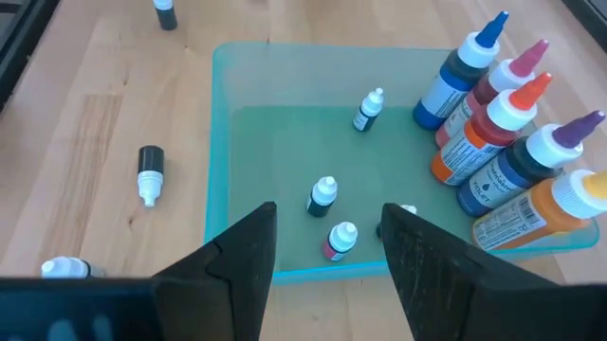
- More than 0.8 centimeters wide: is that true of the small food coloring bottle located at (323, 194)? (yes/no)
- Yes.
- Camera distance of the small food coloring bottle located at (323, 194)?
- Approx. 22.3 centimeters.
